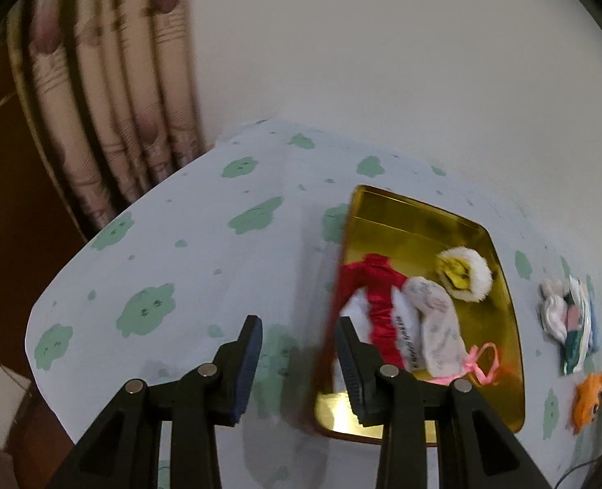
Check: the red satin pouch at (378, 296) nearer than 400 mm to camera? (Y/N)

Y

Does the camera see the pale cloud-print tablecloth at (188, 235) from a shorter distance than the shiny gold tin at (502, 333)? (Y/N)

N

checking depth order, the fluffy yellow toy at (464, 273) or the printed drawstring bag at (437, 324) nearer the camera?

The printed drawstring bag

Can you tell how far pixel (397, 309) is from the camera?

183 mm

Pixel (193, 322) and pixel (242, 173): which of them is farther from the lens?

Pixel (242, 173)

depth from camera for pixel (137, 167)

522 mm

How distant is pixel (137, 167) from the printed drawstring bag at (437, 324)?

685 mm

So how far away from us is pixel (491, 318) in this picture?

191 mm

